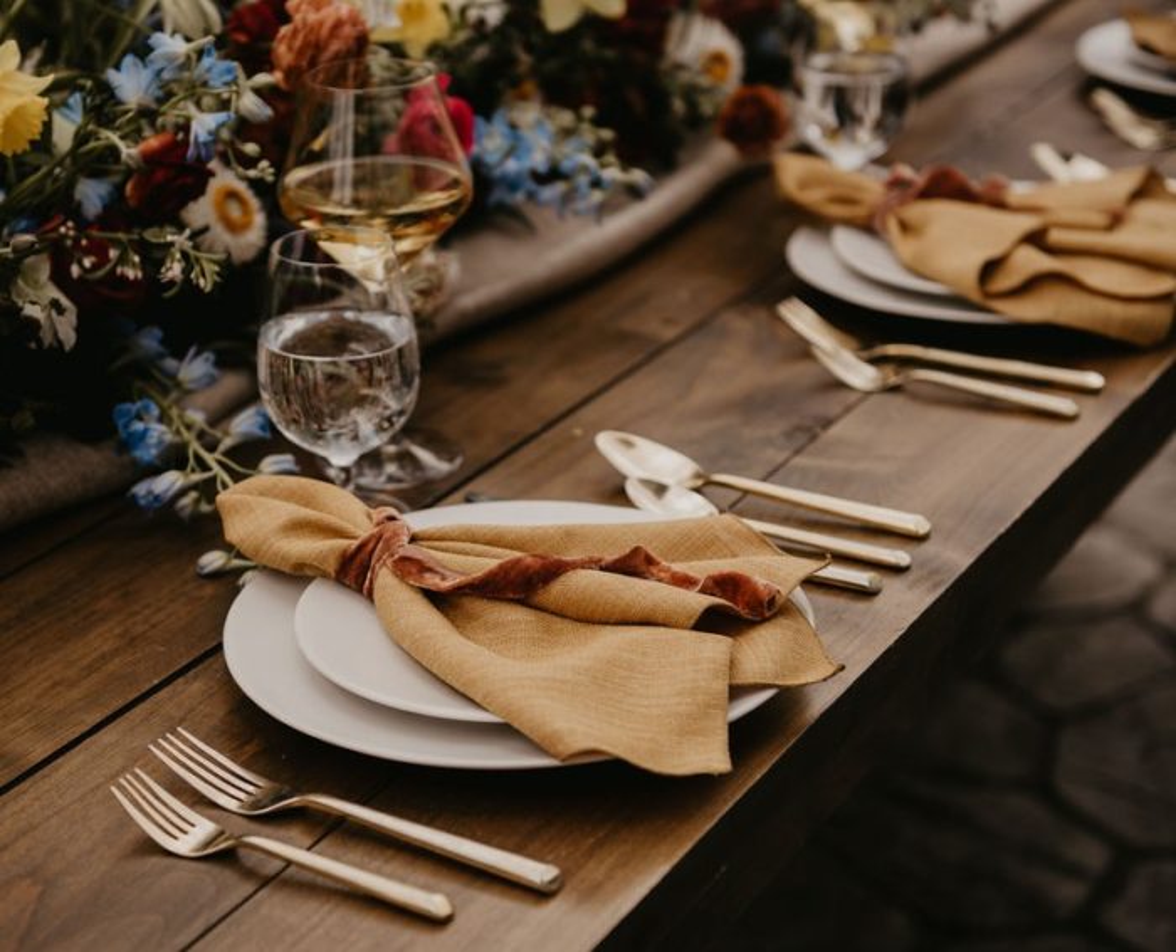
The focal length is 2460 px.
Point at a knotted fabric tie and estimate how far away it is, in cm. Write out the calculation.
Location: (531, 571)
Endpoints: (343, 558), (780, 591)
Size in the image = sqrt((780 - 343)^2 + (591 - 558)^2) = 438 px
True size: about 19.4 cm
Depth = focal length * true size / size in the image = 2460 * 19.4 / 438 = 109.0 cm
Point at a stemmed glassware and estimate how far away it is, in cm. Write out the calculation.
Location: (383, 188)
Endpoints: (363, 57), (420, 481)
Size in the image = sqrt((420 - 363)^2 + (481 - 57)^2) = 428 px
True size: about 22.9 cm
Depth = focal length * true size / size in the image = 2460 * 22.9 / 428 = 131.6 cm
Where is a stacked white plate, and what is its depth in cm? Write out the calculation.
Location: (380, 679)
Endpoints: (229, 669), (808, 618)
Size in the image = sqrt((808 - 229)^2 + (669 - 618)^2) = 581 px
True size: about 24.9 cm
Depth = focal length * true size / size in the image = 2460 * 24.9 / 581 = 105.4 cm
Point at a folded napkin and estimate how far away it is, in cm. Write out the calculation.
Location: (560, 613)
Endpoints: (227, 528), (832, 674)
Size in the image = sqrt((832 - 227)^2 + (674 - 528)^2) = 622 px
True size: about 27.2 cm
Depth = focal length * true size / size in the image = 2460 * 27.2 / 622 = 107.6 cm
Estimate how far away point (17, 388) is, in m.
1.30
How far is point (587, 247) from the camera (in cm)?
161.0
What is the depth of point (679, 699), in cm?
101.1
